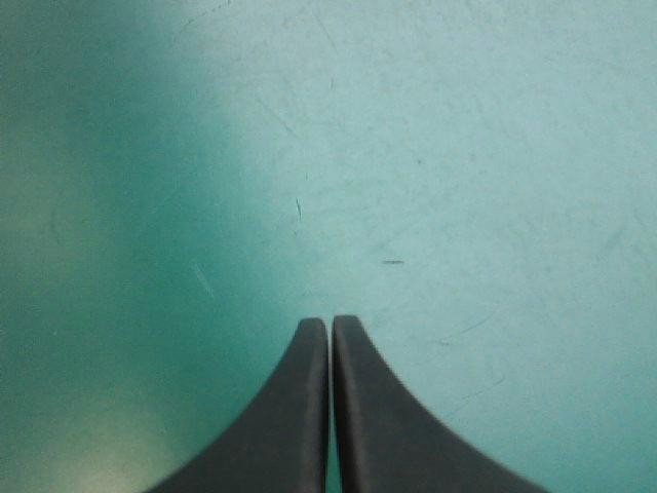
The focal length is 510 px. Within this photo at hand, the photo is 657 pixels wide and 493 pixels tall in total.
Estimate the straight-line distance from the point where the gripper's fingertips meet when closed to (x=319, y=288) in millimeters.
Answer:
100

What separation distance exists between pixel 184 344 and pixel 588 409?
165 millimetres

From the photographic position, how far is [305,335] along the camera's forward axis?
10.5cm

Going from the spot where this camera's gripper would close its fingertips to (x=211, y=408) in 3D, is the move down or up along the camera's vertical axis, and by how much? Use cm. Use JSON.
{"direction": "down", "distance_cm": 4.4}

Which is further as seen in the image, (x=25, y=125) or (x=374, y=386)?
(x=25, y=125)

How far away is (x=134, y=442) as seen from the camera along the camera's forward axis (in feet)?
0.662

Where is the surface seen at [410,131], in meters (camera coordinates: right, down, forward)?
(0.041, -0.043, 0.243)

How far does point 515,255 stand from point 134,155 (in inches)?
7.12

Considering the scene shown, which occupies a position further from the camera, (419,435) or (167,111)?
(167,111)

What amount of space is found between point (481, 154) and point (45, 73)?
0.219 meters

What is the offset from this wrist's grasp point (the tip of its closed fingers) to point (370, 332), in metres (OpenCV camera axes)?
(0.018, 0.015, 0.093)

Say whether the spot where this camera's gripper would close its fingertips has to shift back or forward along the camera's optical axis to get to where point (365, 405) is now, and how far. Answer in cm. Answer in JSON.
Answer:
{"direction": "back", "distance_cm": 4.1}

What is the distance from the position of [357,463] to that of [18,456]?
0.640ft

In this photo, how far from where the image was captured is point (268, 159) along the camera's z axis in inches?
9.47

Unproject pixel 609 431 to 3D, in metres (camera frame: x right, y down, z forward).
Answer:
(0.110, 0.082, 0.199)

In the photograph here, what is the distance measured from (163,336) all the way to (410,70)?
171mm

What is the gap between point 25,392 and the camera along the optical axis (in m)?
0.209

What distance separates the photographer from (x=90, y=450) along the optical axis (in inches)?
7.92

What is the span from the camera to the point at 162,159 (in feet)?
0.793

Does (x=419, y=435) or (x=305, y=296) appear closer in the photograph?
(x=419, y=435)

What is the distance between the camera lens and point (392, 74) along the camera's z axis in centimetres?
25.4

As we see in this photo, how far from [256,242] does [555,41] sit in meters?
0.180

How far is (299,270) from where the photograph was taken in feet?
0.730

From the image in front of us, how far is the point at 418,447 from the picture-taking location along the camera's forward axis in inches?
2.65

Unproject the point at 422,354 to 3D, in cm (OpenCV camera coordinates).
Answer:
(4.0, 5.5, 21.0)
